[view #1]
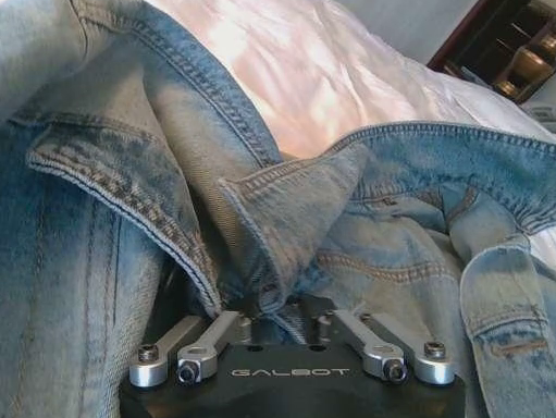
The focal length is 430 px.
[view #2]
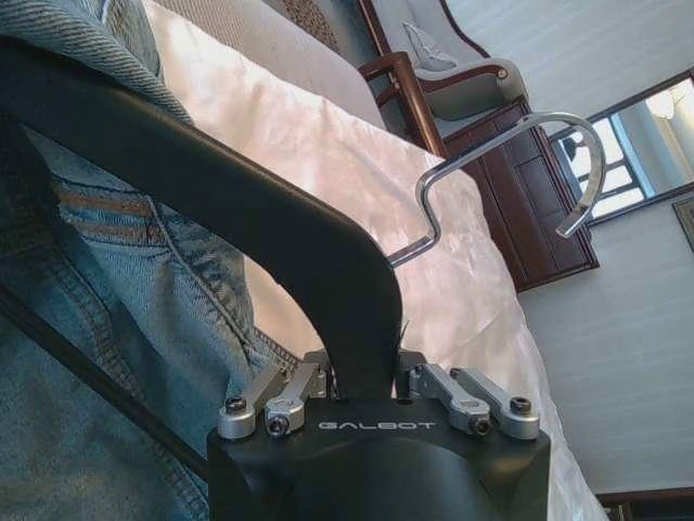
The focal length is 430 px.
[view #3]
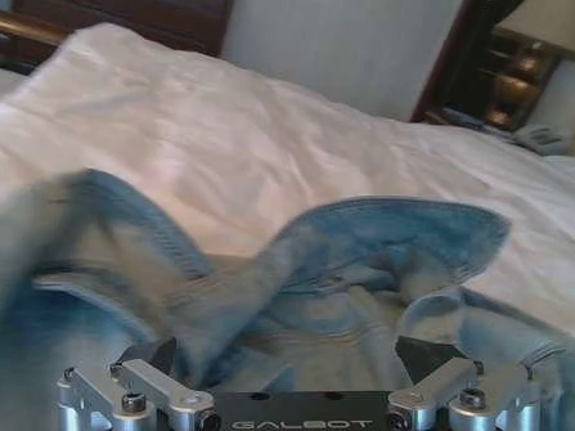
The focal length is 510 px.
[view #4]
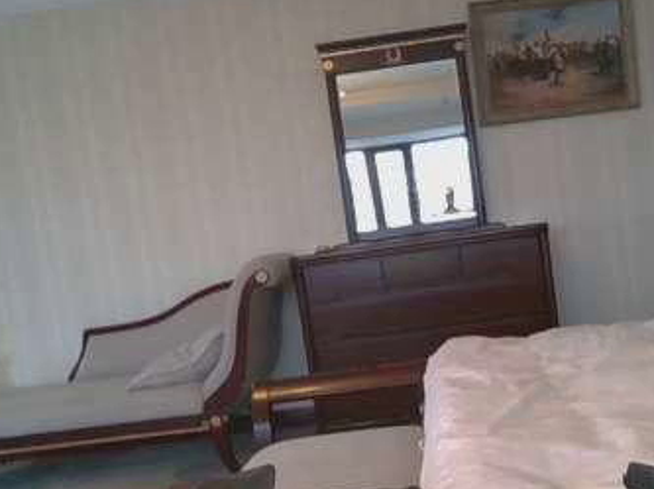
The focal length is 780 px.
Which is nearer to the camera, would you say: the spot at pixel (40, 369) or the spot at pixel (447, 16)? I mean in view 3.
Going with the spot at pixel (40, 369).

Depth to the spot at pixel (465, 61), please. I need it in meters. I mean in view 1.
That's 3.460 metres.

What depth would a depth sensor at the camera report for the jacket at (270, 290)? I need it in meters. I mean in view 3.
It's 0.431 metres away.

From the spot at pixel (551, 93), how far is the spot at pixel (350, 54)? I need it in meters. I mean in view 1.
My estimate is 2.067 metres.

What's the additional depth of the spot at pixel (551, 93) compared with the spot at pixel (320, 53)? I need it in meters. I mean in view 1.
About 1.746 metres further away.

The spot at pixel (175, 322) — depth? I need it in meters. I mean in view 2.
Somewhere near 0.211 metres.

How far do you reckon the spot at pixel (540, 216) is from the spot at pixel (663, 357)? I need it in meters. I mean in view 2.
Best guess: 1.292 metres.

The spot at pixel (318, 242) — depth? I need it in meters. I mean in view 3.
That's 0.513 metres.

